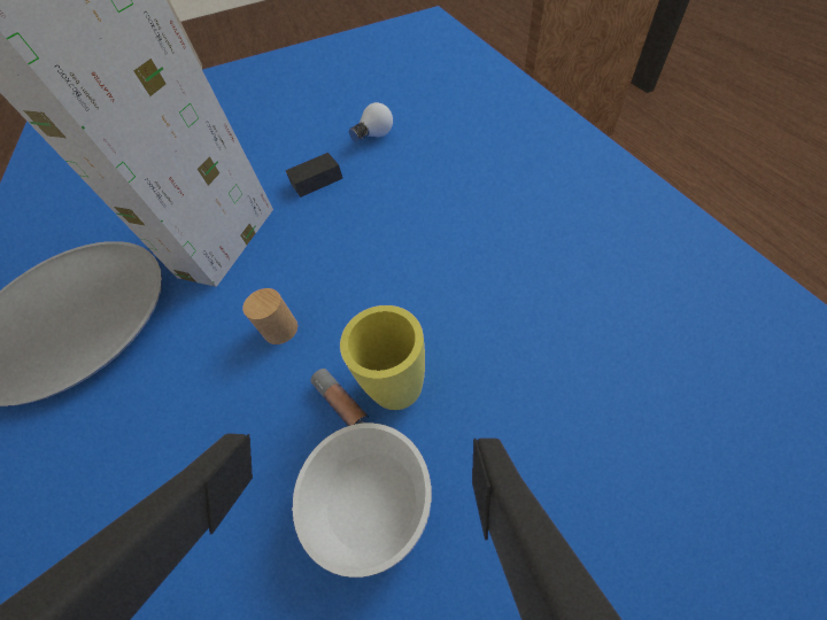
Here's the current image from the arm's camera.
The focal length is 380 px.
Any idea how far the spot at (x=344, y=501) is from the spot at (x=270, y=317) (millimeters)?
136 mm.
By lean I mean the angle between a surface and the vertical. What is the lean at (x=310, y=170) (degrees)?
88°.
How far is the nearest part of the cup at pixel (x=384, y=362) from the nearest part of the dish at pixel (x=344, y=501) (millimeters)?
16 mm.
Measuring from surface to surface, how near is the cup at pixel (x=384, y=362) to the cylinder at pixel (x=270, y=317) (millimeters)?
74 mm.
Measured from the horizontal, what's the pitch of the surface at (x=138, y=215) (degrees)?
90°.
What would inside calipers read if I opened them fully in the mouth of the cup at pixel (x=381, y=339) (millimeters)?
40 mm.
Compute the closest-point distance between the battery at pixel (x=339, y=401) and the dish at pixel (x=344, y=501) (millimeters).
10 mm.
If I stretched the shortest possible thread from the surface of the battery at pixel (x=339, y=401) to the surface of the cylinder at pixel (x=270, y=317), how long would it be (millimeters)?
48 mm.
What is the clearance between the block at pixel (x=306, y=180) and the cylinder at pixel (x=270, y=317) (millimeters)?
153 mm.
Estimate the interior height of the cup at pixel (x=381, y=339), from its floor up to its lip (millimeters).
60 mm.
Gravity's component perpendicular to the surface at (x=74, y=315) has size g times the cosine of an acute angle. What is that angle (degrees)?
0°.
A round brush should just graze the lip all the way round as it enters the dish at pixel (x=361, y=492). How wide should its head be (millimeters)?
70 mm.
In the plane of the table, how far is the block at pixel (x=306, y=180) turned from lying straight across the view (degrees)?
31°.
